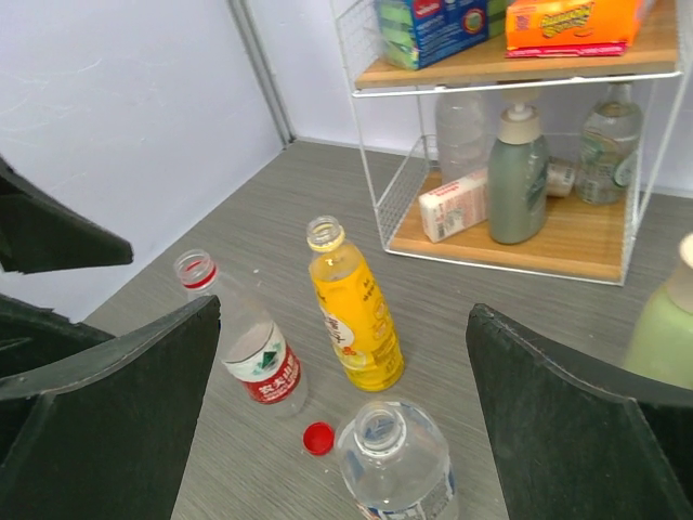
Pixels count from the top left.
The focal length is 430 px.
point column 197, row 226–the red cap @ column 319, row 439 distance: 50.5 cm
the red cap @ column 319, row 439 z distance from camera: 43.7 cm
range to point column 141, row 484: 9.6 cm
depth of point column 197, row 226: 79.7 cm
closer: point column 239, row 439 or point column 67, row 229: point column 67, row 229
